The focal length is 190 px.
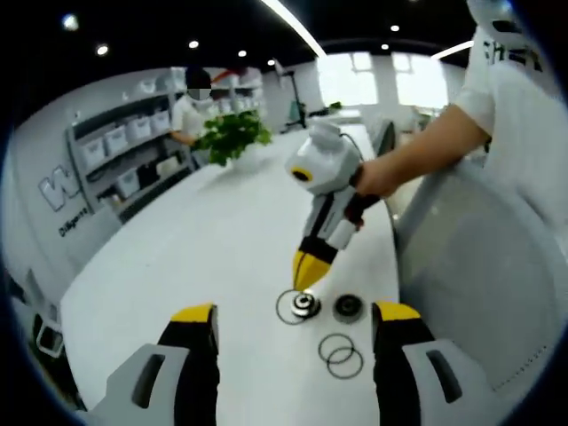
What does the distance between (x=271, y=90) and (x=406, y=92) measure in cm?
353.8

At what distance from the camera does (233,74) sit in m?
2.892

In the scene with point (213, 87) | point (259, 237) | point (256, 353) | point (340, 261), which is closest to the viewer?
point (256, 353)

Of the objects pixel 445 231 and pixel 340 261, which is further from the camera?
pixel 340 261

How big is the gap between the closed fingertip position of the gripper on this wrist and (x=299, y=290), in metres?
0.093

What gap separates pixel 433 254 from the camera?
21.9 cm

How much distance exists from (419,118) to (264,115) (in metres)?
3.719

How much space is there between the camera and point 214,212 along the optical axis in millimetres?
581

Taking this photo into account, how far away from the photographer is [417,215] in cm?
28.3

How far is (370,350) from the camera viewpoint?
0.578 ft

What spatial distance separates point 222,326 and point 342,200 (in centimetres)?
25.1

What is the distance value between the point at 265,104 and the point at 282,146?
372.2cm

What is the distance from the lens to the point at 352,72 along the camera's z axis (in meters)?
3.525

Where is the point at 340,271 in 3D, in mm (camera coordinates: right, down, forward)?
(82, 86, 296)

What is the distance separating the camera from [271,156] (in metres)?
1.041

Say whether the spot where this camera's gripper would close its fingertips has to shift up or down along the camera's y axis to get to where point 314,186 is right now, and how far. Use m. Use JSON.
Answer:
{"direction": "up", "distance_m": 0.097}

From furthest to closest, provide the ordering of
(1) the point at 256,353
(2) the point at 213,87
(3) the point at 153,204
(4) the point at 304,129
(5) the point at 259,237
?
(2) the point at 213,87 → (4) the point at 304,129 → (3) the point at 153,204 → (5) the point at 259,237 → (1) the point at 256,353

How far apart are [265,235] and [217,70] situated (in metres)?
4.152

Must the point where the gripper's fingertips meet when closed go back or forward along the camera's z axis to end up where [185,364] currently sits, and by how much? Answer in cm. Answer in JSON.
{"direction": "back", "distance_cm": 6.6}

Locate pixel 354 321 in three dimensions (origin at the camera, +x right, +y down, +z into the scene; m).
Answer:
(0.086, 0.138, 0.217)

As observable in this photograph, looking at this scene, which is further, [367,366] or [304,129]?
[304,129]

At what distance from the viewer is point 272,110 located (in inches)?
177.90

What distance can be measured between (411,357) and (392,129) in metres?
1.070

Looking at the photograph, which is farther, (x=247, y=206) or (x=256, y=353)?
(x=247, y=206)

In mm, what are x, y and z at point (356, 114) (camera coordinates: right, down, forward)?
(1208, -1905, 2952)

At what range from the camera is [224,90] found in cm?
282.0

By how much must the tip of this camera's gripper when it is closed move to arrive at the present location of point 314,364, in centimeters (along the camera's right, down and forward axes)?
(2.6, 11.9, 6.4)
